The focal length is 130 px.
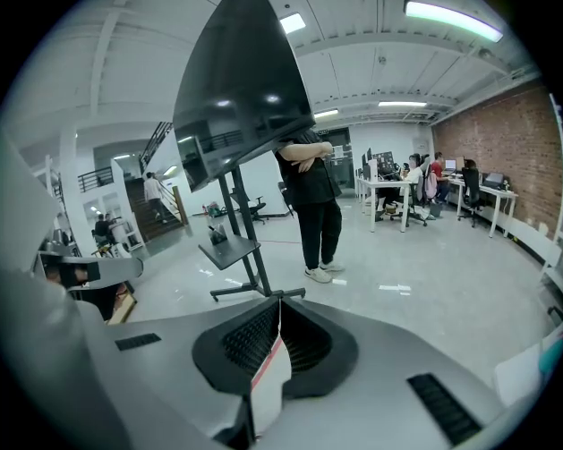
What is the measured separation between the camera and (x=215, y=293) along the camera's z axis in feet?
3.44

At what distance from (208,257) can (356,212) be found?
314.5cm

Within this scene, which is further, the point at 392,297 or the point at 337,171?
the point at 337,171

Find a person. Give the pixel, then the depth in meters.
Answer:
(314,211), 0.905 meters

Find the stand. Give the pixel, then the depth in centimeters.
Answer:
[229, 253], 65.7 centimeters

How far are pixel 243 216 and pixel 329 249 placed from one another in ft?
2.65

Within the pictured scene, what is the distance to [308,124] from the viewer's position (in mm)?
205

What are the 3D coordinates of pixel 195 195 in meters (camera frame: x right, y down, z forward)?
(-3.375, -1.185, 4.747)

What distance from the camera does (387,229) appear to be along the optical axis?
1.85m

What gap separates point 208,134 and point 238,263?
1.54 m

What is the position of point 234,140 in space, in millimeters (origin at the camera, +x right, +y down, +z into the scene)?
(-139, -249, 352)

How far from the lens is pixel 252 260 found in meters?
1.72

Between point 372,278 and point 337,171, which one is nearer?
point 372,278

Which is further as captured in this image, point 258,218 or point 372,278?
point 258,218

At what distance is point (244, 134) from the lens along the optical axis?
310 millimetres

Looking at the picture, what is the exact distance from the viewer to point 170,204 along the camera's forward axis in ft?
13.98

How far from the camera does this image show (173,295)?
1.18m

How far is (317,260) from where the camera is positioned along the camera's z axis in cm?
111.2

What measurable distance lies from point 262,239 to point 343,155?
178.00 inches
